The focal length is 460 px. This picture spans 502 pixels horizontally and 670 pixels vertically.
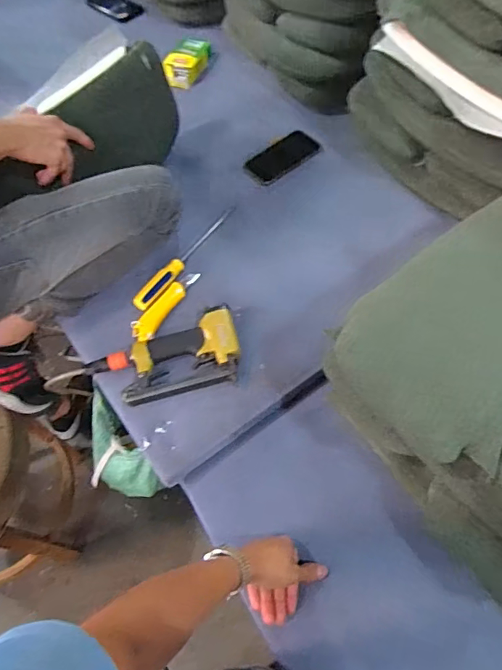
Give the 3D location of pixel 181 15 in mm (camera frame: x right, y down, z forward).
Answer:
(-184, -843, 1277)

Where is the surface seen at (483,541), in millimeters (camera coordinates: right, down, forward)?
(273, 243, 535)

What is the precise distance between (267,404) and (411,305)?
0.282 meters

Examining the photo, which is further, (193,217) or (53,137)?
(193,217)

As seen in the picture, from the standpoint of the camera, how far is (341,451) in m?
0.702

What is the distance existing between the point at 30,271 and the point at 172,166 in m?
0.382

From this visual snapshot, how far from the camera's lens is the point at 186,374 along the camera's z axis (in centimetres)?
75.0

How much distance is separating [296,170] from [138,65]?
360 mm

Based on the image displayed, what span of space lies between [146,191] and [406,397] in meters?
0.557

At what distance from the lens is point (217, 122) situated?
1.068 metres

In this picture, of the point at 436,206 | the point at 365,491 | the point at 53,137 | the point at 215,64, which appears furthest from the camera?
the point at 215,64

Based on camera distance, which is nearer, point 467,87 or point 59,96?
point 467,87

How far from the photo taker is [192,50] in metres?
1.169

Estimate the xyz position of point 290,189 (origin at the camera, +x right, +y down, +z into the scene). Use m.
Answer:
(0.081, -0.294, 0.965)

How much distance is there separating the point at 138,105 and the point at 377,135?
1.547 feet

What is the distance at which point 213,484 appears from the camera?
0.720 metres

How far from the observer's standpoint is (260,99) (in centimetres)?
109.6

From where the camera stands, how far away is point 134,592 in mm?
438

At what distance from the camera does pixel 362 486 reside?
0.685 metres

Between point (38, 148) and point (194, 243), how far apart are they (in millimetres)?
295

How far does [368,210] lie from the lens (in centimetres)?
91.8

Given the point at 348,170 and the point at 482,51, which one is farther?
the point at 348,170

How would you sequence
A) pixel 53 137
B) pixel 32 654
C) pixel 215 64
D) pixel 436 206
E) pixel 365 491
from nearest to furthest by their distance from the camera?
pixel 32 654
pixel 365 491
pixel 53 137
pixel 436 206
pixel 215 64
